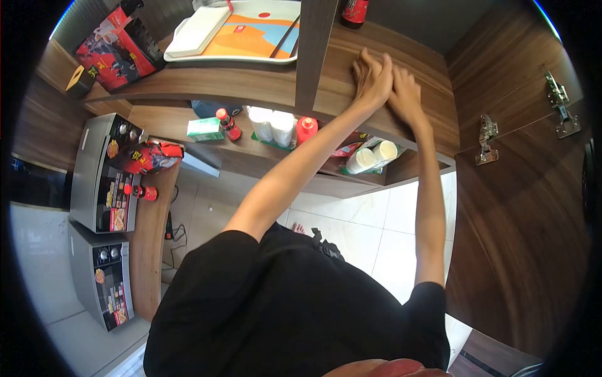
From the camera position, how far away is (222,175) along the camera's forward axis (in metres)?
1.55

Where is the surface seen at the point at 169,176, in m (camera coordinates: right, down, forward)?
(-0.600, -0.047, 0.707)

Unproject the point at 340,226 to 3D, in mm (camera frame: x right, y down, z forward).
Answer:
(290, 312, 1505)

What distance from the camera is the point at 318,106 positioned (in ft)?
1.07

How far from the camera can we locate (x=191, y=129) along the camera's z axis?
0.65m

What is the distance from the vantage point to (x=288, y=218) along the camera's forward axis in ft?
4.86

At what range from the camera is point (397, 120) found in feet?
1.11

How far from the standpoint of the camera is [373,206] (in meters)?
1.58

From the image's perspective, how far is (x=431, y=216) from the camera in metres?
0.29

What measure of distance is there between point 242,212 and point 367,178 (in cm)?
62.1

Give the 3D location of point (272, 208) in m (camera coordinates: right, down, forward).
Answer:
(-0.045, 0.030, 0.276)

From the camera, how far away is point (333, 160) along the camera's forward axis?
766 mm

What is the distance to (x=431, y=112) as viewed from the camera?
33.9 cm
